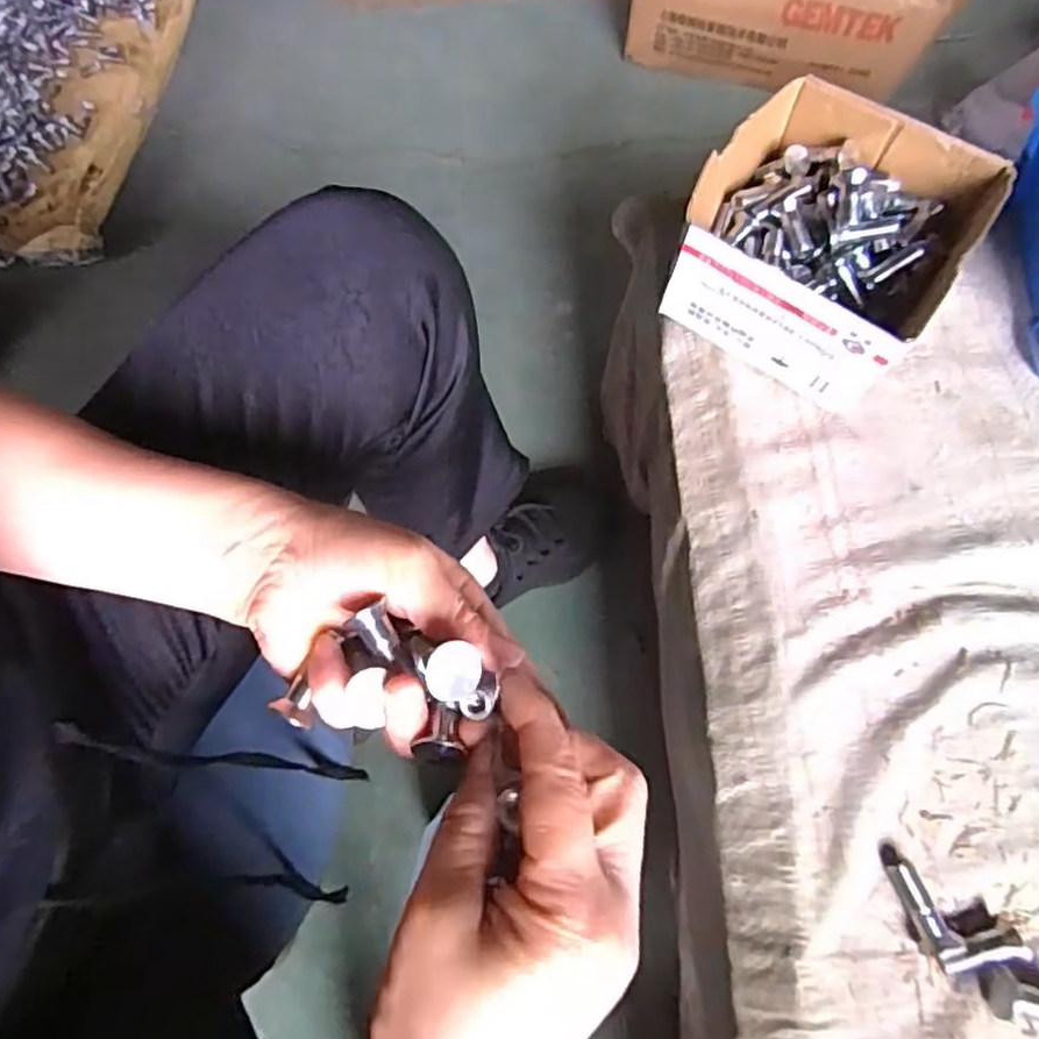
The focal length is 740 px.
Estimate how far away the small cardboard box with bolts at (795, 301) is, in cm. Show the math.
Edge pixels: (903, 113), (756, 370)
True span: about 17.9 cm
Span in the image = sqrt((903 - 756)^2 + (370 - 113)^2) = 296 px
Distance from the camera = focal length * true span / span in the image = 740 * 17.9 / 296 = 44.7 cm
